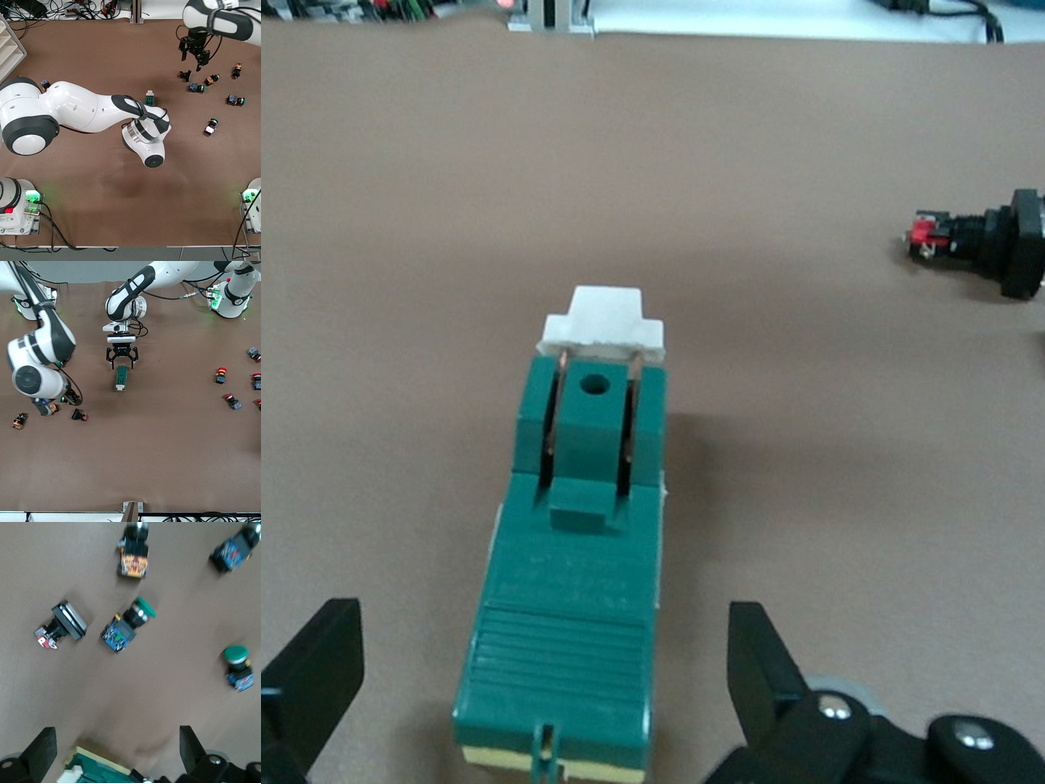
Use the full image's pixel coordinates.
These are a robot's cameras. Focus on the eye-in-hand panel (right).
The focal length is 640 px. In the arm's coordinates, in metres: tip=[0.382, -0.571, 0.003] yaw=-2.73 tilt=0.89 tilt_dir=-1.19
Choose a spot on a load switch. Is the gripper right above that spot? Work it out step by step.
Load switch: pixel (566, 627)
Where the gripper would land: (544, 639)
Error right in the picture ≈ 0.006 m
Error up in the picture ≈ -0.005 m
Picture right, in the arm's axes = (cos(yaw), sin(yaw)) = (cos(-2.73), sin(-2.73)) = (-0.916, -0.400)
Picture up, in the arm's axes = (-sin(yaw), cos(yaw)) = (0.400, -0.916)
Move = error right × picture right + error up × picture up = 0.006 × (-0.916, -0.400) + (-0.005) × (0.400, -0.916) = (-0.007, 0.002) m
Target = tip + move = (0.382, -0.571) + (-0.007, 0.002) = (0.375, -0.569) m
Length of the move = √((-0.007)² + 0.002²) = 0.007 m
Lined up (within 0.02 m)? 0.007 < 0.02, so yes
